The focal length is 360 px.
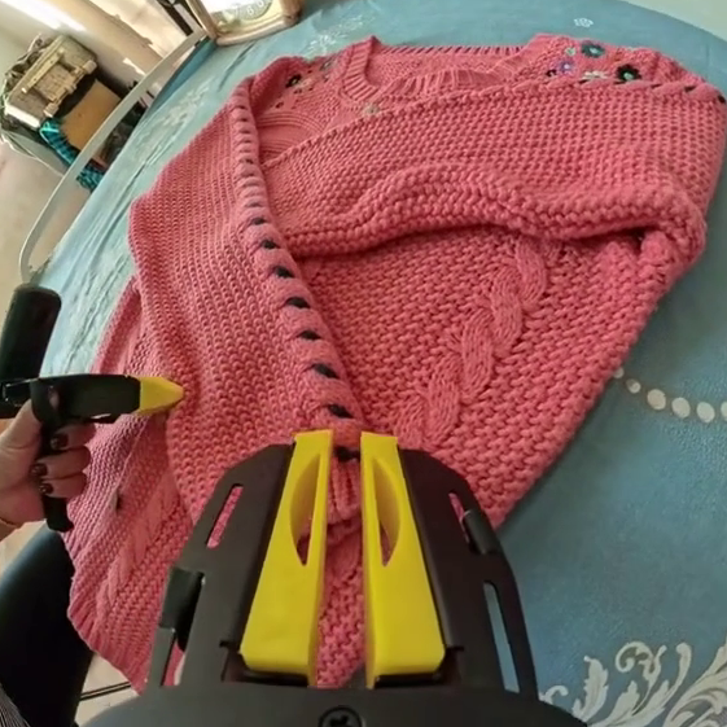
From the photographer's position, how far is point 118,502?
0.823 feet

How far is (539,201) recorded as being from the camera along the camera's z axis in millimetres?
168

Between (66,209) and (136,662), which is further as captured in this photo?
(66,209)

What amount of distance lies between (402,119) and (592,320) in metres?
0.206

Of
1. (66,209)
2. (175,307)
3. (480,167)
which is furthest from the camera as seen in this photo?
(66,209)

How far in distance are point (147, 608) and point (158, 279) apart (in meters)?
0.259

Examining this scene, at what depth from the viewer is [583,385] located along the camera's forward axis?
0.486ft

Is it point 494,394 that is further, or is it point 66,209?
point 66,209

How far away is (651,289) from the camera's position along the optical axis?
0.467 ft

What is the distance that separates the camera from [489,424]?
162 millimetres

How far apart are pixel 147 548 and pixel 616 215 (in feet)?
1.176

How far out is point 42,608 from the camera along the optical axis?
0.814 ft

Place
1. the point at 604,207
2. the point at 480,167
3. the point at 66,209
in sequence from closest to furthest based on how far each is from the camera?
the point at 604,207 < the point at 480,167 < the point at 66,209

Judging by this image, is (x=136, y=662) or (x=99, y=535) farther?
(x=99, y=535)

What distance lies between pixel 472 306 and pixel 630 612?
0.171 meters

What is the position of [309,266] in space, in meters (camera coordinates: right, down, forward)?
(-0.036, -0.067, 0.244)

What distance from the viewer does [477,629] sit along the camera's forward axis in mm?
55

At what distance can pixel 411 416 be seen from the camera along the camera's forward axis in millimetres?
180

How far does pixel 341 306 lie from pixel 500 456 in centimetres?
12.9

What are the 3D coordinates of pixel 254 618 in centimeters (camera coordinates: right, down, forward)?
(-2.1, 4.7, 5.5)

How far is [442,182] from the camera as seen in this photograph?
0.679 feet

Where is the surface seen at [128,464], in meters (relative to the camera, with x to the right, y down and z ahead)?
(-0.201, 0.078, 0.261)

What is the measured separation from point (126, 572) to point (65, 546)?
0.627ft
